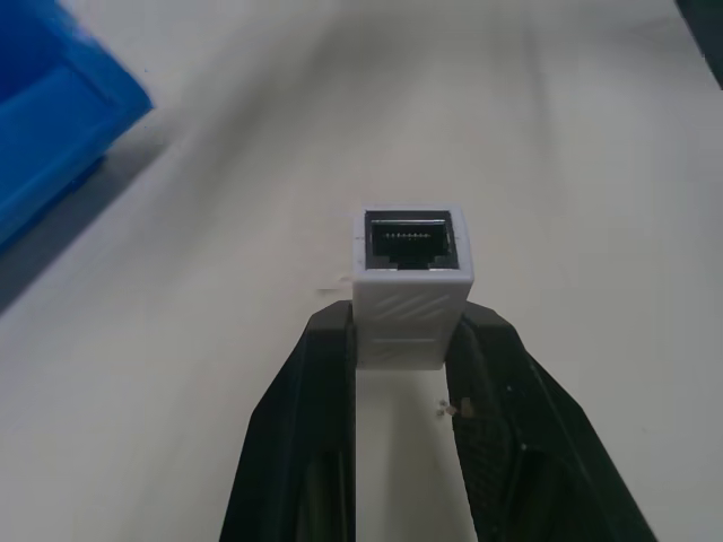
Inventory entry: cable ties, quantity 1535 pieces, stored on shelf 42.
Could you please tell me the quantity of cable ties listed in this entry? The entry lists 1535 pieces.
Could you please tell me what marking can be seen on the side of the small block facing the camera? It has a set of slanted, parallel ridges or lines.
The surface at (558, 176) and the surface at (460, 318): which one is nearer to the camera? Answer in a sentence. In the comparison between the surface at (558, 176) and the surface at (460, 318), the closer to the camera is the surface at (460, 318).
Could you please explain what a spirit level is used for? A spirit level is used to check whether a surface is perfectly horizontal or vertical.
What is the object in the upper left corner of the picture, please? Part of a blue plastic container
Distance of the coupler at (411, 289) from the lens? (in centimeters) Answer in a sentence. Seen from the camera, the coupler at (411, 289) lies at a depth of 7.7 cm.
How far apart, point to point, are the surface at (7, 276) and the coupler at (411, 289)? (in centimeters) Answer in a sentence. The segment joining the surface at (7, 276) and the coupler at (411, 289) has a length of 16.6 cm.
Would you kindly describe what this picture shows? Two dark gripper fingers hold a small white block with a network-style socket above a pale surface, with part of a blue object at the upper left.
